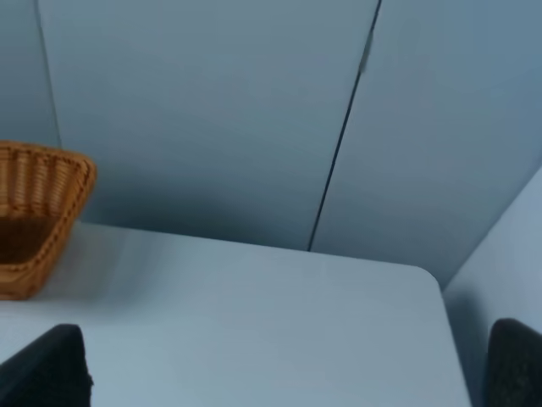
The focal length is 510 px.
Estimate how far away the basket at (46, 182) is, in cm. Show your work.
Real size ≈ 14.8 cm
Opposite edges: (48, 147), (48, 276)
Size in the image = 276 - 147 = 129 px
Distance = focal length * real size / size in the image = 510 * 14.8 / 129 = 58.5 cm
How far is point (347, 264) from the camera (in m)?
0.661
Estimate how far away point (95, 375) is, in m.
0.513
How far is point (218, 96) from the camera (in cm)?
61.9
